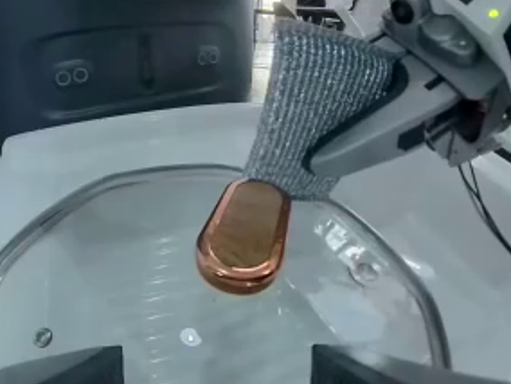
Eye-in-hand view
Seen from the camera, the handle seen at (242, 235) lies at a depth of 11.9 cm.
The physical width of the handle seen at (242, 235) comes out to 3.8 cm.
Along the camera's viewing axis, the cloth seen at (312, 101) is 15.5 cm out.
